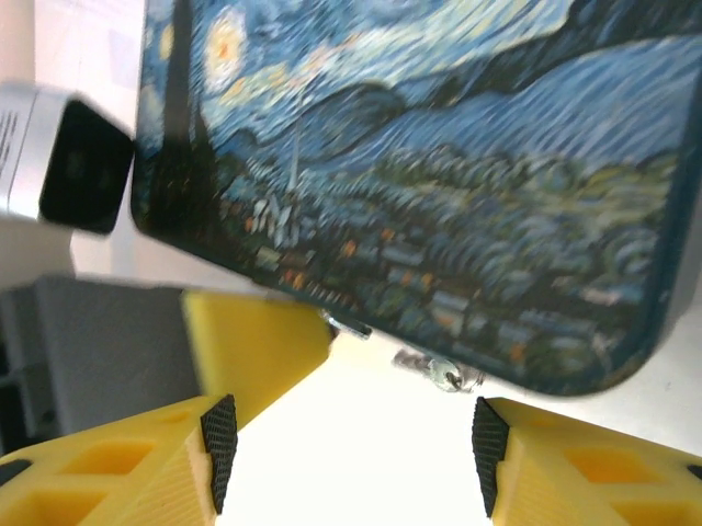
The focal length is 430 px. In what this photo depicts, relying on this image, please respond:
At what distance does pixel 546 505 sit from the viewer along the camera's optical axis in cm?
6.2

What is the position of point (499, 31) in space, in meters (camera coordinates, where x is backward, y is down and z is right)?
(-0.083, -0.045, 0.029)

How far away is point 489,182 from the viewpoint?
85 millimetres

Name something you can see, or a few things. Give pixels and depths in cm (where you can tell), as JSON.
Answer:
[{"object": "dark-blue box", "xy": [439, 164], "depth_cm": 9.1}, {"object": "padlock", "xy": [439, 372]}, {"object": "key", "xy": [351, 326]}]

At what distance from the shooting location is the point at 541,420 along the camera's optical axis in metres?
0.08

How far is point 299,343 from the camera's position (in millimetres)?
111

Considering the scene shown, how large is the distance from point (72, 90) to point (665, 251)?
1.893 ft

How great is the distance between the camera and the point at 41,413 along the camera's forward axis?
0.10m

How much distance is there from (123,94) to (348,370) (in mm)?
331

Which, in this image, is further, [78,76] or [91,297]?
[78,76]

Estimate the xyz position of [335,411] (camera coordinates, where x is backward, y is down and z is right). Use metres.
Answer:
(-0.193, 0.067, -0.006)

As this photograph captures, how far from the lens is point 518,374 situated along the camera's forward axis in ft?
0.27

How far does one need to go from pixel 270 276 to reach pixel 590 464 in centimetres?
8.9

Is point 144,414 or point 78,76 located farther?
point 78,76

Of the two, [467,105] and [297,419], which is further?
[297,419]

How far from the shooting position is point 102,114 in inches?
5.92

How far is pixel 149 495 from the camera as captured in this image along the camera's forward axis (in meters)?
0.06

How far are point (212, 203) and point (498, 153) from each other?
96 mm
